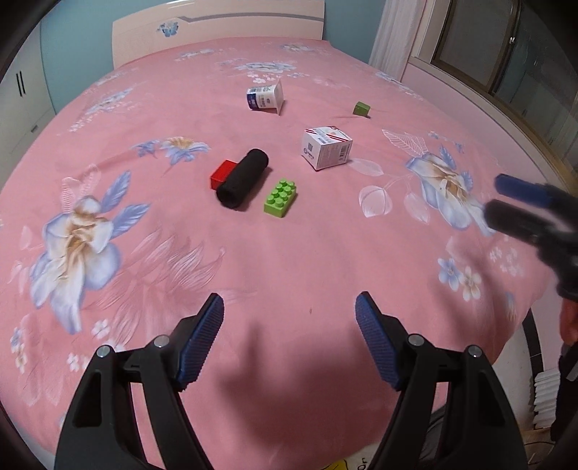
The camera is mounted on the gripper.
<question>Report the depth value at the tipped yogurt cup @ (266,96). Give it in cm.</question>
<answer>Around 35.6 centimetres.</answer>
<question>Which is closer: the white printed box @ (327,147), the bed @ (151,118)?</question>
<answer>The white printed box is nearer.</answer>
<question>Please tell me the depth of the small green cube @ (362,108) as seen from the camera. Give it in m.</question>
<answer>Roughly 0.399 metres.</answer>
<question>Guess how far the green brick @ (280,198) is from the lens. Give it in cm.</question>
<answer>The camera is 24.1 centimetres from the green brick @ (280,198).</answer>
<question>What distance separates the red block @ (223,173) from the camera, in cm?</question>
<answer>Close to 25.1 centimetres.</answer>
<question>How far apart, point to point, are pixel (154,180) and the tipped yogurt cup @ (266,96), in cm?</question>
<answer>Best guess: 26.0 centimetres.</answer>
